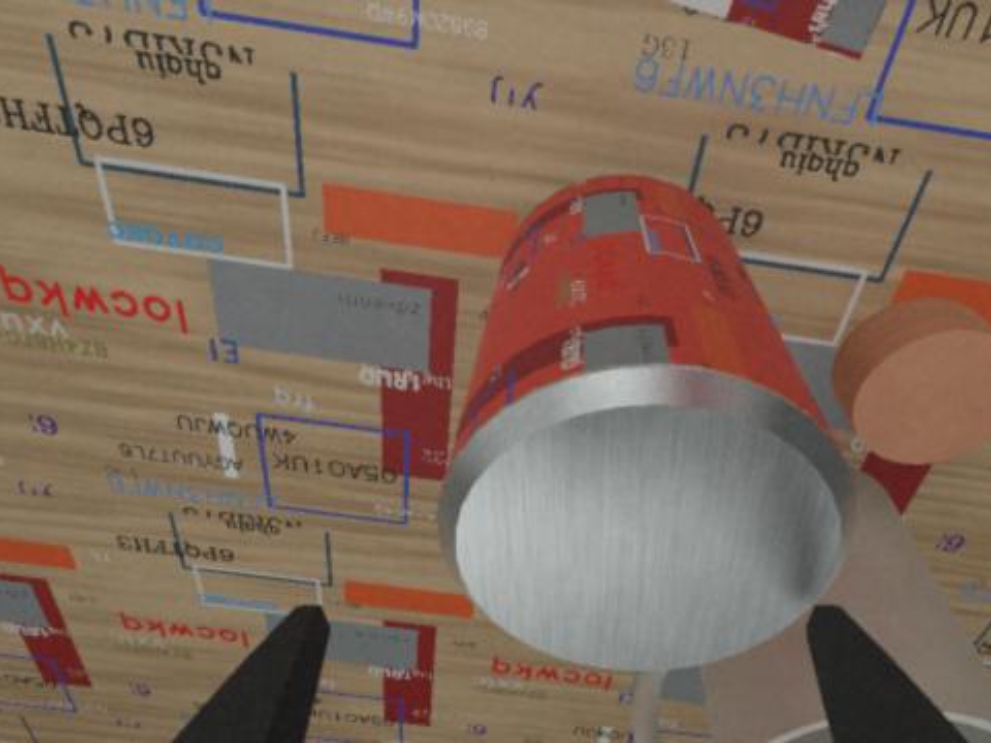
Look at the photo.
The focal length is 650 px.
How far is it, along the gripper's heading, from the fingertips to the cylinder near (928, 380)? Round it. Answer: Estimated 9 centimetres.
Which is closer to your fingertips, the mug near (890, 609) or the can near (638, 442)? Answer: Closer one's the can.
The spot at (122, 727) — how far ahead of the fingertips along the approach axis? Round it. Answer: Around 9 centimetres forward.
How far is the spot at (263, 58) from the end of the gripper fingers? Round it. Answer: Close to 16 centimetres.
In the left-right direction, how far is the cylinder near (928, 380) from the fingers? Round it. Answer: Close to 11 centimetres to the right.
